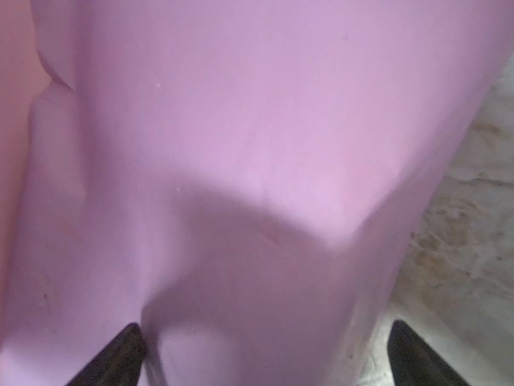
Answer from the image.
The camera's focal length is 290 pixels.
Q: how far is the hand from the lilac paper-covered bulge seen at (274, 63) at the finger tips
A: 8.0cm
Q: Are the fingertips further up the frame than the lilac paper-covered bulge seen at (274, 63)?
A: no
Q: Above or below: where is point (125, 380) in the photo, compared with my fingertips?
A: below
